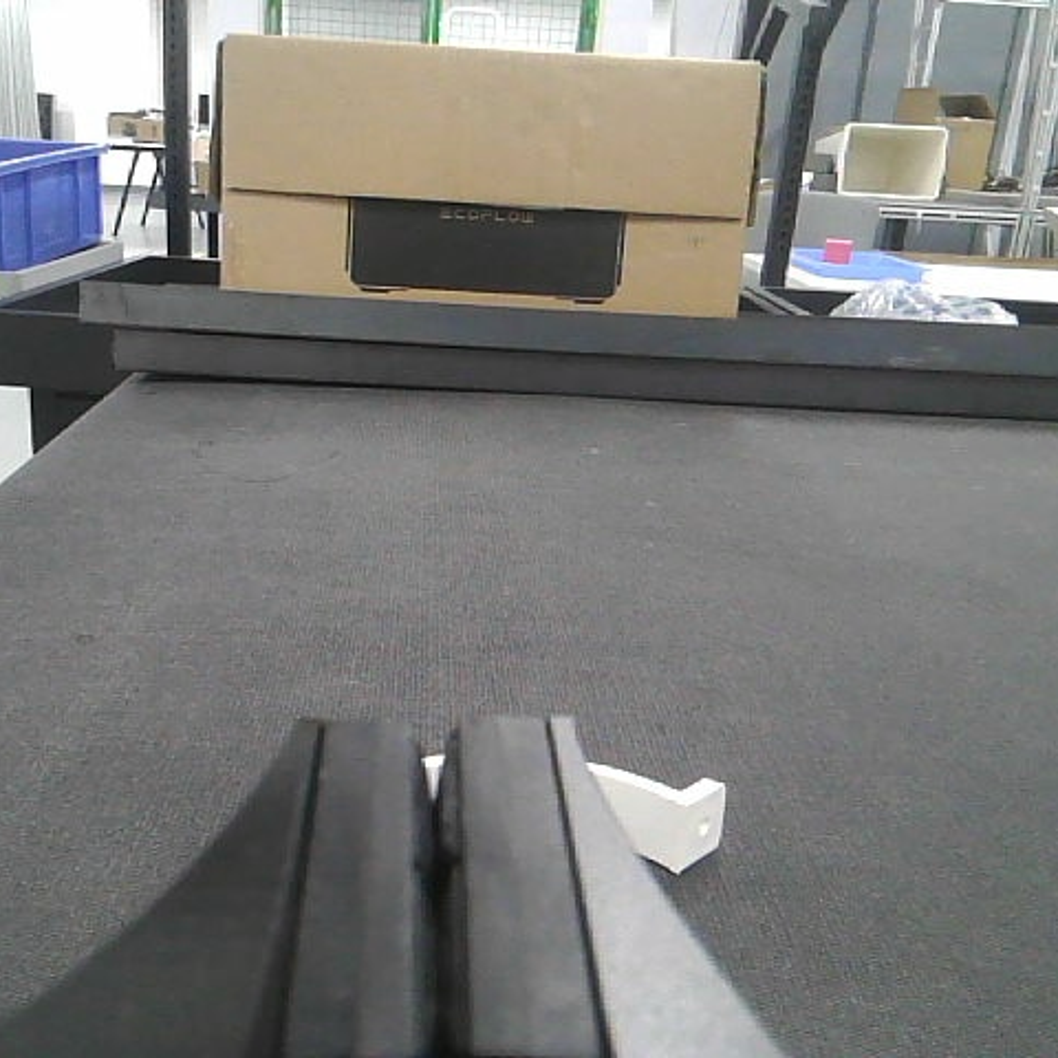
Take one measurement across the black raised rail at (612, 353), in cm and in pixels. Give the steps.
Physical size ≈ 7.3 cm
Opposite edges: (611, 398), (614, 316)
Size in pixels = √((614 - 611)² + (398 - 316)²) = 82 px
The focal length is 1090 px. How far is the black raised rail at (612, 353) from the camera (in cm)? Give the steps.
Distance from the camera = focal length · physical size / size in pixels = 1090 · 7.3 / 82 = 97.0 cm
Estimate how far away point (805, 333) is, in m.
0.941
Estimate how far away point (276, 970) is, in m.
0.074
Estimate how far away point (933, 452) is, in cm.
84.9
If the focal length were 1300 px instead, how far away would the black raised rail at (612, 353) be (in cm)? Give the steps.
Distance from the camera = focal length · physical size / size in pixels = 1300 · 7.3 / 82 = 115.7 cm
